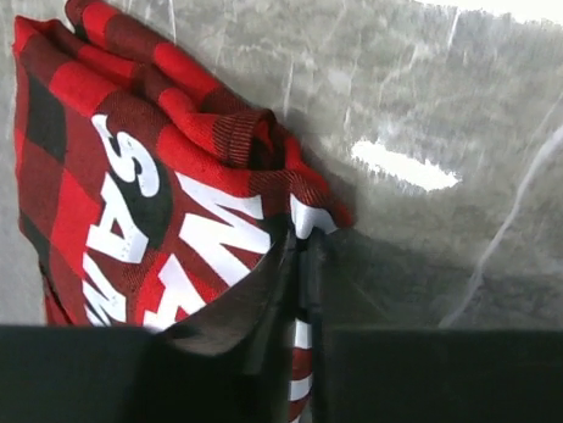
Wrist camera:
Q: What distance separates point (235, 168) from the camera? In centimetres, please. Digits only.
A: 14.4
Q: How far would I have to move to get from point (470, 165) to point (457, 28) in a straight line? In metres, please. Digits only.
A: 0.030
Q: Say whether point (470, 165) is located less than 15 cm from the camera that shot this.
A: yep
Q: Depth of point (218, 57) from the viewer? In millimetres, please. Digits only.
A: 164
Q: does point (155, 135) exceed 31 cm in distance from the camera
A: nope
